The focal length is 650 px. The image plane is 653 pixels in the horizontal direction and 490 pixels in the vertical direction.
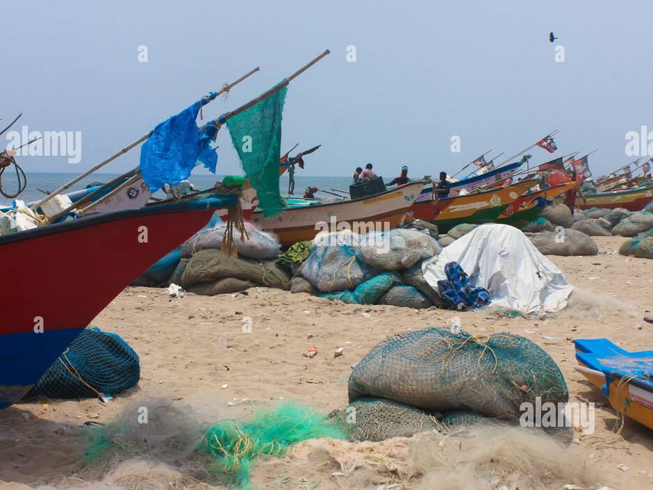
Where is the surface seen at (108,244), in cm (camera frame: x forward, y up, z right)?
(419, 0, -139)

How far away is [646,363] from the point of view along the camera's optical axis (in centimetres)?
528

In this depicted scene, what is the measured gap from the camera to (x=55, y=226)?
4076 millimetres

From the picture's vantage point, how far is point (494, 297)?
8531 millimetres

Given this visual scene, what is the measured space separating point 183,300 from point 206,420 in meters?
4.79

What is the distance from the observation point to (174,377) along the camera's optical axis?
5.85 meters

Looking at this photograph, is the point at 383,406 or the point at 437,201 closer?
the point at 383,406

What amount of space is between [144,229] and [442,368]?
2.15 m

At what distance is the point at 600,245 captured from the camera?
15.3m

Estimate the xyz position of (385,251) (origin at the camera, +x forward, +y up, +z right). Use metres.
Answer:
(8.84, -0.09, 0.80)

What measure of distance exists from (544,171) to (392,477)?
60.0 feet

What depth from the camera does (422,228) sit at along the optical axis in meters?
13.3

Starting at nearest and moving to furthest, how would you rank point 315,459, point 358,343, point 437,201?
1. point 315,459
2. point 358,343
3. point 437,201

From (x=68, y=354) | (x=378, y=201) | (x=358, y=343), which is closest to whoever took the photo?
(x=68, y=354)

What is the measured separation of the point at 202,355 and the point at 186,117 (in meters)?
2.61

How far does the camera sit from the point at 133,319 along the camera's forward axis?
8039mm

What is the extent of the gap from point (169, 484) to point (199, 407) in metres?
1.23

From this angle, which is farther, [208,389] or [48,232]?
[208,389]

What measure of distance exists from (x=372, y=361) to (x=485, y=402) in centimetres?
83

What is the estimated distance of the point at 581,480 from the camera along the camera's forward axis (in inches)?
149

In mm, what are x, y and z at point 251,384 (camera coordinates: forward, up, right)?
(5683, -1221, -654)

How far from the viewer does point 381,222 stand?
1354cm
